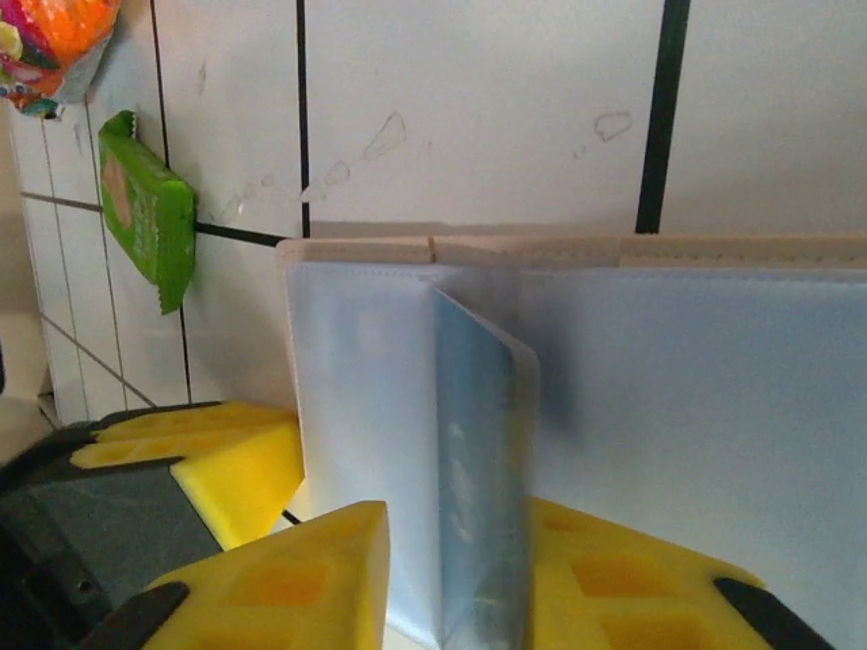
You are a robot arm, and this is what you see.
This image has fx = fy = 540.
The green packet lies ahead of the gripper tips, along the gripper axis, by thirteen centimetres.
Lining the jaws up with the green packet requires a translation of eleven centimetres left and three centimetres up.
